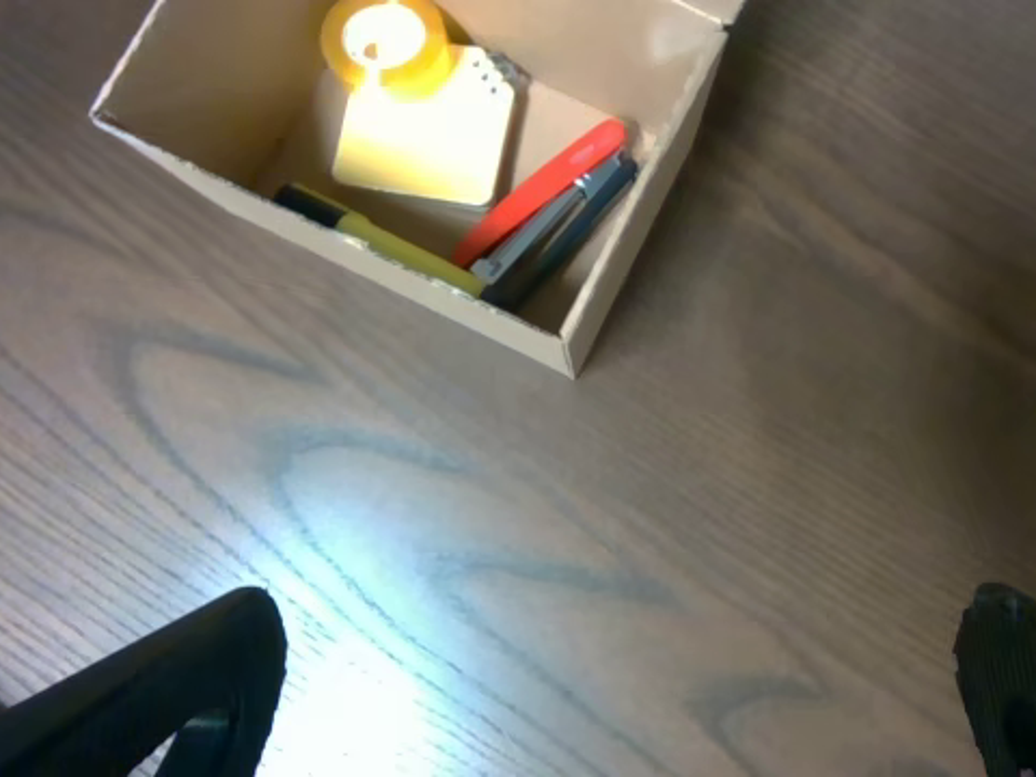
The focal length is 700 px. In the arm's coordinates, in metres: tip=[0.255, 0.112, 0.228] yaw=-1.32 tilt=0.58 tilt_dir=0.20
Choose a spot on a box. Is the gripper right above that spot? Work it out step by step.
Box: at (219, 93)
Where the gripper would land: (599, 537)
Offset right in the picture ≈ -0.163 m
Offset up in the picture ≈ 0.186 m
Picture right, in the arm's axes = (cos(yaw), sin(yaw)) = (cos(-1.32), sin(-1.32)) = (0.248, -0.969)
Picture up, in the arm's axes = (-sin(yaw), cos(yaw)) = (0.969, 0.248)
Move = offset right * picture right + offset up * picture up = -0.163 * (0.248, -0.969) + 0.186 * (0.969, 0.248) = (0.140, 0.204) m
Goal = tip + move = (0.255, 0.112) + (0.140, 0.204) = (0.395, 0.316) m
Distance to move = sqrt(0.140^2 + 0.204^2) = 0.247 m
Lined up (within 0.02 m)? 0.247 >= 0.02, so no
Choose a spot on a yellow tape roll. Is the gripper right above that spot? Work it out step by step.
Yellow tape roll: at (387, 50)
Where the gripper would land: (599, 537)
Offset right in the picture ≈ -0.103 m
Offset up in the picture ≈ 0.228 m
Picture right, in the arm's axes = (cos(yaw), sin(yaw)) = (cos(-1.32), sin(-1.32)) = (0.248, -0.969)
Picture up, in the arm's axes = (-sin(yaw), cos(yaw)) = (0.969, 0.248)
Move = offset right * picture right + offset up * picture up = -0.103 * (0.248, -0.969) + 0.228 * (0.969, 0.248) = (0.195, 0.156) m
Goal = tip + move = (0.255, 0.112) + (0.195, 0.156) = (0.450, 0.268) m
Distance to move = sqrt(0.195^2 + 0.156^2) = 0.250 m
Lined up (within 0.02 m)? 0.250 >= 0.02, so no
